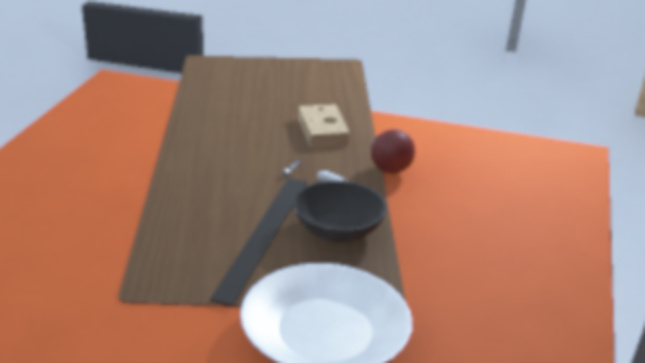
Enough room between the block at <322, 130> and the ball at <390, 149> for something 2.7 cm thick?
yes
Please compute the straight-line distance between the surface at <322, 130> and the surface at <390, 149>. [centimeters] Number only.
12.3
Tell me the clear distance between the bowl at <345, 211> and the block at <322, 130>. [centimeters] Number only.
14.7
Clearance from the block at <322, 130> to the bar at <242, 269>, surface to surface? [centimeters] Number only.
9.1
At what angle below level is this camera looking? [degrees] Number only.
30
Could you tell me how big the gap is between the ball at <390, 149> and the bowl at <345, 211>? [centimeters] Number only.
7.8
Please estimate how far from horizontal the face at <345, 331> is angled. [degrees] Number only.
0
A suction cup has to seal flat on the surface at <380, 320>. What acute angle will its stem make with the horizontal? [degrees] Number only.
63
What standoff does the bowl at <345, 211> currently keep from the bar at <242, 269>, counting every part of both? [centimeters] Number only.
2.3
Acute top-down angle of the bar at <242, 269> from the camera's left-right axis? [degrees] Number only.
74
